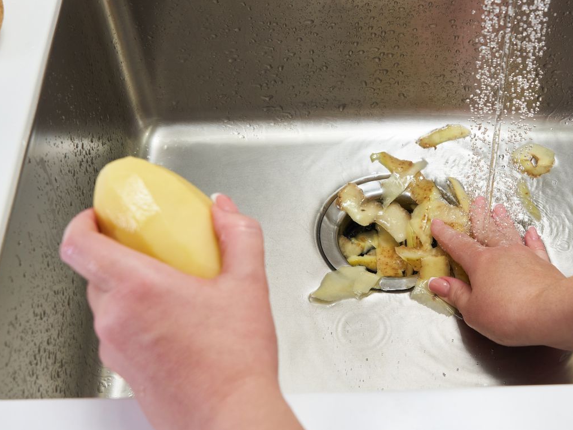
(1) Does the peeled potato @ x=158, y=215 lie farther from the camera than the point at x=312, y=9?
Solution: Nope.
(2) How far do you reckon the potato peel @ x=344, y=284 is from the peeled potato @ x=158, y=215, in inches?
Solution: Roughly 11.4 inches.
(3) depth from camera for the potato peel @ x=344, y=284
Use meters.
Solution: Roughly 0.743 meters.
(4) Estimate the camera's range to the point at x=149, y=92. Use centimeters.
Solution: Roughly 81.4 centimeters.
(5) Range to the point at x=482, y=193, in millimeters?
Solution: Roughly 809 millimeters.
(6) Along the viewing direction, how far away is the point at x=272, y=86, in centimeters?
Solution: Roughly 82.7 centimeters.
